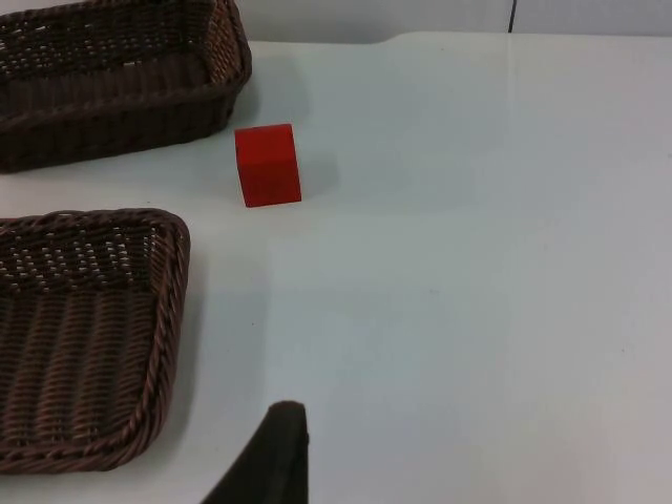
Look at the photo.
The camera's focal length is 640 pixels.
Question: Width of the red cube located at [265, 149] please. Use millimeters.
Answer: It measures about 47 millimeters.

